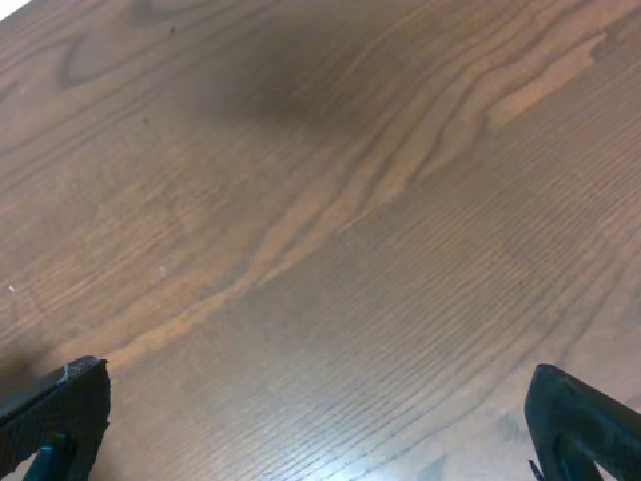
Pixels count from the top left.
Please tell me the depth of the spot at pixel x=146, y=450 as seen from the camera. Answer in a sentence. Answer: Its depth is about 33.9 cm.
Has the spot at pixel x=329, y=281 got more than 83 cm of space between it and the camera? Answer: No
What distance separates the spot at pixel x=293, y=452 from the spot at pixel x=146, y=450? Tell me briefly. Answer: Somewhere around 11.8 cm.
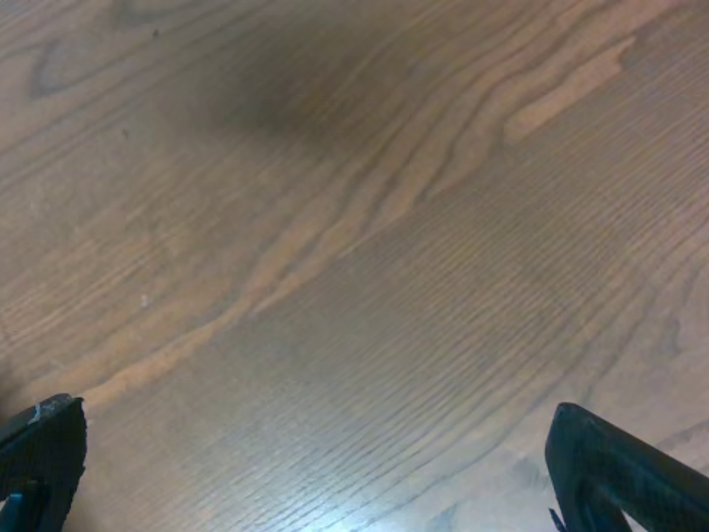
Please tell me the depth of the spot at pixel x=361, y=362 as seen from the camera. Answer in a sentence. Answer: Its depth is about 33.9 cm.
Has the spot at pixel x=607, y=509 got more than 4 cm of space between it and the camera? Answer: Yes
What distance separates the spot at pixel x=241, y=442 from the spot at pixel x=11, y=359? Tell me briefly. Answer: Somewhere around 19.0 cm.
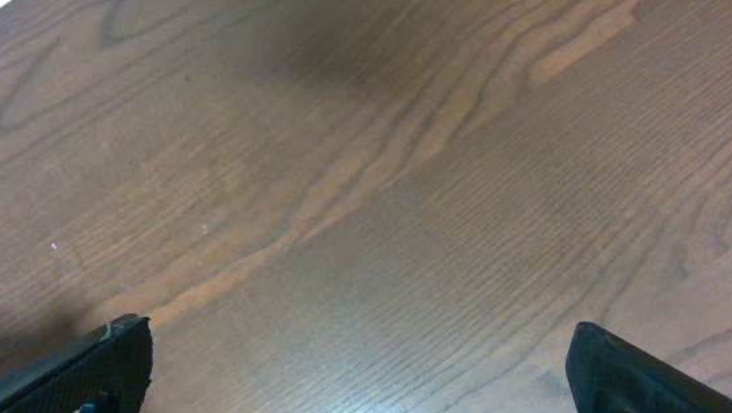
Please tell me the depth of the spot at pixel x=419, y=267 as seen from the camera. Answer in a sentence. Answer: Its depth is about 34.0 cm.
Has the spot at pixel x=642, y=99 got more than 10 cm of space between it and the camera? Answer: Yes
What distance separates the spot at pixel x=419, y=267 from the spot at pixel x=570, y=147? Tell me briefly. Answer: Somewhere around 15.1 cm.
